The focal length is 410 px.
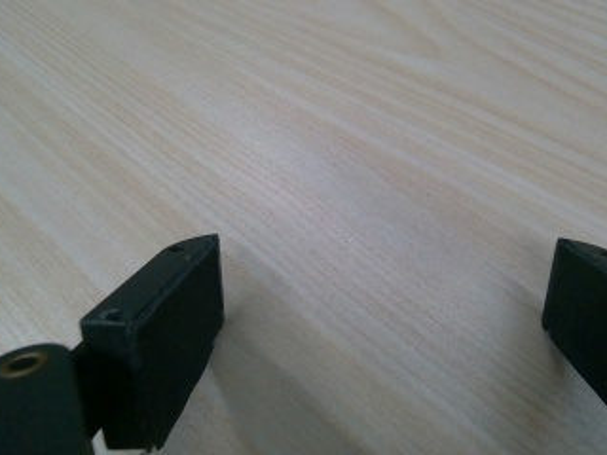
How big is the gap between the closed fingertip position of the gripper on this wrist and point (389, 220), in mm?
13

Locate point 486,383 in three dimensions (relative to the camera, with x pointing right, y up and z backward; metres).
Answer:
(0.043, -0.037, -0.093)

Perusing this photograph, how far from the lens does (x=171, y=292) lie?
2.60 inches

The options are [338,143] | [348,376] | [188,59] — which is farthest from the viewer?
[188,59]

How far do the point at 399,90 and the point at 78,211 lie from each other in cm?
10.8

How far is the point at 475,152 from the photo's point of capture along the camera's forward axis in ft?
0.408

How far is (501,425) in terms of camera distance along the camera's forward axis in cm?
8.9

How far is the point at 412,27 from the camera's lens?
0.505ft

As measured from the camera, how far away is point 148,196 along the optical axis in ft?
0.416

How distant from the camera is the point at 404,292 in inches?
4.15

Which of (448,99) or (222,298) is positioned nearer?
(222,298)

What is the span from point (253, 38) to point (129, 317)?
0.130 metres

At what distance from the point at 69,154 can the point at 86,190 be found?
0.017 m

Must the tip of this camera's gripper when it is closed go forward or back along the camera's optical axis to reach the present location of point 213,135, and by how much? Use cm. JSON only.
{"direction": "forward", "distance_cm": 2.5}

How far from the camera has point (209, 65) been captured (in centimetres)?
15.2

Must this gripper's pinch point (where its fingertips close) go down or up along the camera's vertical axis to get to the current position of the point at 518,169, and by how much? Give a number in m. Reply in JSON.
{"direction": "up", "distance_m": 0.026}

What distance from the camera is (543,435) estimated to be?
0.087 metres

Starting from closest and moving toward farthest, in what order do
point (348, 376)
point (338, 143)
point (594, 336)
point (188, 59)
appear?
point (594, 336) < point (348, 376) < point (338, 143) < point (188, 59)

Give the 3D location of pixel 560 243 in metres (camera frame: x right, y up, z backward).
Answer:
(0.053, -0.003, -0.080)

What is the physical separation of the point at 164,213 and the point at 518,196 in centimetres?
10.4

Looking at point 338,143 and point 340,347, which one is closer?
point 340,347

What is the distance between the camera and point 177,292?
0.068 meters

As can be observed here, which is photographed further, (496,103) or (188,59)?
(188,59)

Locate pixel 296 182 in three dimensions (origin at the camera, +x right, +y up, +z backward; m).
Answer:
(-0.002, 0.013, -0.125)

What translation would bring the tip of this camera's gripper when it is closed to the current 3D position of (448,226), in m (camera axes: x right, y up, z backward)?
(0.022, 0.009, -0.002)

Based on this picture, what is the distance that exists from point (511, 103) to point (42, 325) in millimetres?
153

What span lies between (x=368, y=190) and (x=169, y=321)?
0.073 meters
